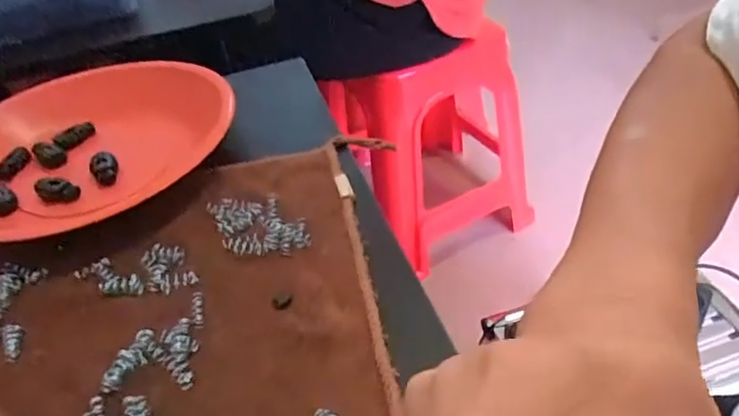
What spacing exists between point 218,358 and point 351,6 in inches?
30.30

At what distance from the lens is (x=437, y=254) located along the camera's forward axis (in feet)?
4.543

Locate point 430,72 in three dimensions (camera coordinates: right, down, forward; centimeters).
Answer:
(11.1, -24.3, 104.5)

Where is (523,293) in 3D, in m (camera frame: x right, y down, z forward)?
(0.378, 0.208, 1.422)

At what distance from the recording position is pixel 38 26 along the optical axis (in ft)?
1.862

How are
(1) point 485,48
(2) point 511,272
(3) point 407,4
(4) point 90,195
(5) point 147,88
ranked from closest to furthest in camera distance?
1. (4) point 90,195
2. (5) point 147,88
3. (3) point 407,4
4. (1) point 485,48
5. (2) point 511,272

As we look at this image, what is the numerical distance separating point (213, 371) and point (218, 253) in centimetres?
7.2

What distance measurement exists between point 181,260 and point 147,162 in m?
0.108

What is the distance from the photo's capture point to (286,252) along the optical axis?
1.015ft

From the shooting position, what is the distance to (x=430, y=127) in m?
1.512

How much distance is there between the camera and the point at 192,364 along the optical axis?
0.858 feet

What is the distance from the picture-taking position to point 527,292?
1.414m

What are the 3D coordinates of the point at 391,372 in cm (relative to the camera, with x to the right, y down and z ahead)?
(0.9, 7.1, 25.0)

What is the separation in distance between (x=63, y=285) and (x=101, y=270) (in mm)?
20

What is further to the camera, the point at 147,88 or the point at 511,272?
the point at 511,272

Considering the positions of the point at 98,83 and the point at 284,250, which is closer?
the point at 284,250

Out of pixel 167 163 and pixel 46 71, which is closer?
pixel 167 163

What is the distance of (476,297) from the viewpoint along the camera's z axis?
4.709ft

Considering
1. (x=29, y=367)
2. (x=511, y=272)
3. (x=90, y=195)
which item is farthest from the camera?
(x=511, y=272)

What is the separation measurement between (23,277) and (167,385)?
11.8 cm

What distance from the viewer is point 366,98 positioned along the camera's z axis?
1.054m

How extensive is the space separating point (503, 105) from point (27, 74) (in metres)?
0.907

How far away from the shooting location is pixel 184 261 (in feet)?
1.017
